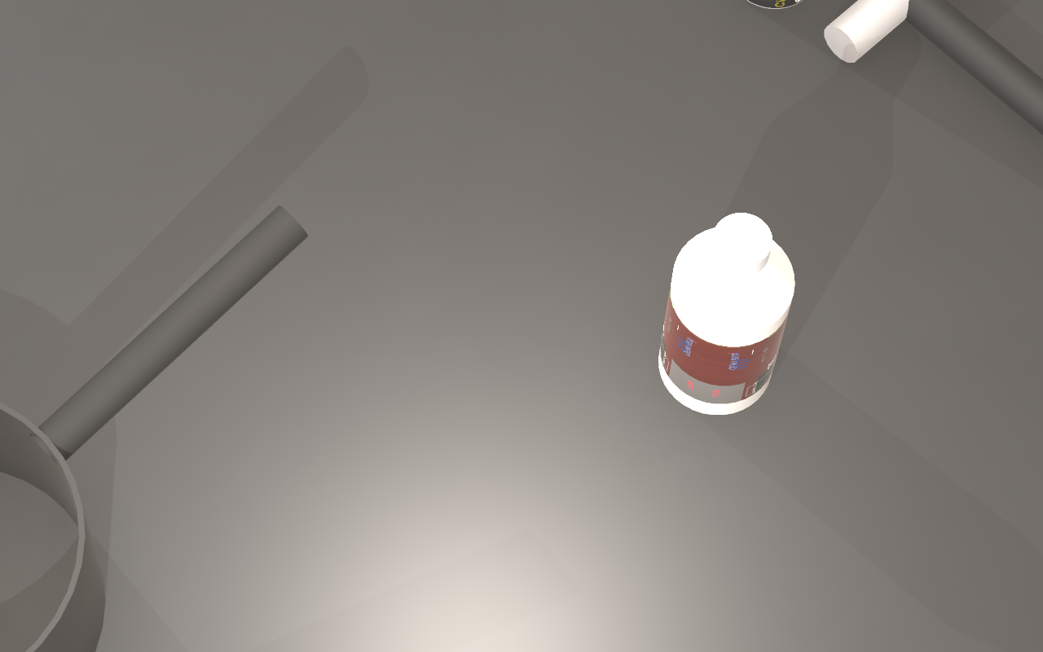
- Say the depth of the bottle seen at (725, 316). Report lengths in m. Just the number.
= 1.2
- does the camera sit more than 2 meters from the surface at (293, 374)
= no
- Find out if the surface at (665, 441) is farther than 0.9 meters from the camera
= yes
- Say the depth of the surface at (166, 246). Report lengths in m. Just the number.
= 1.4
- I want to know how far the bottle seen at (725, 316) is from the surface at (166, 246). Report lengths in m. Just the number.
= 0.3
- I'd like the distance from the camera to the surface at (688, 314). Report lengths in m. Just the number.
= 1.2
- If you stretched a string from the surface at (348, 636) straight to the surface at (585, 324), how long would it be? Report lengths in m. Just the number.
= 0.2
- Give me the depth of the surface at (348, 636). Report lengths in m. Just the number.
= 1.3
